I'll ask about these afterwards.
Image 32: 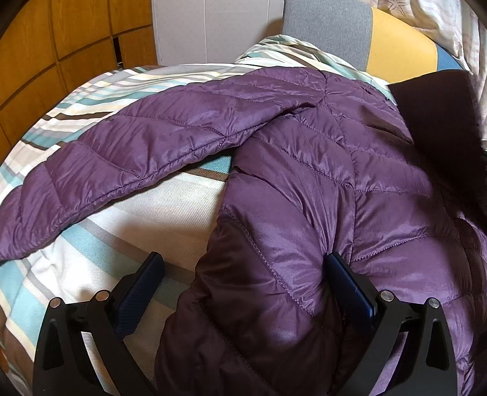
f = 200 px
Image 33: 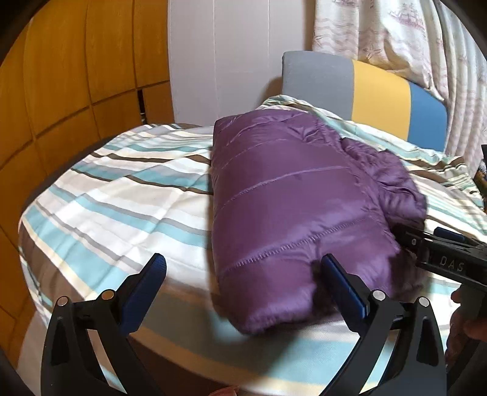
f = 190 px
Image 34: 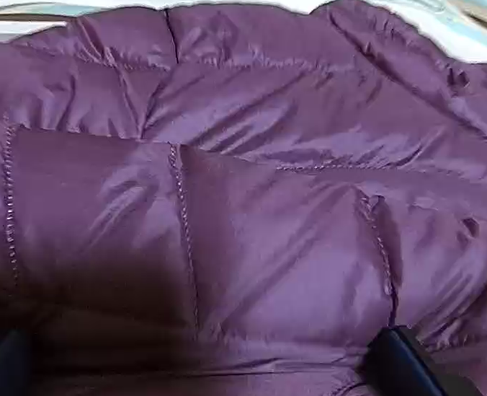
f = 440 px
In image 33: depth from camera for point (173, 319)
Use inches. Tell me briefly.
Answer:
Depth: 5.4 inches.
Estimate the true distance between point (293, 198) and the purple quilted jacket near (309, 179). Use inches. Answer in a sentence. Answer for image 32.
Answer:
The distance is about 0.8 inches.
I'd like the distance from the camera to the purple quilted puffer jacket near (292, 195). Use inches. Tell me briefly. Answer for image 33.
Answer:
Estimated at 5.7 inches.
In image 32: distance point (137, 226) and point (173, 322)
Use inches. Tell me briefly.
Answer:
About 2.7 inches, straight-line.
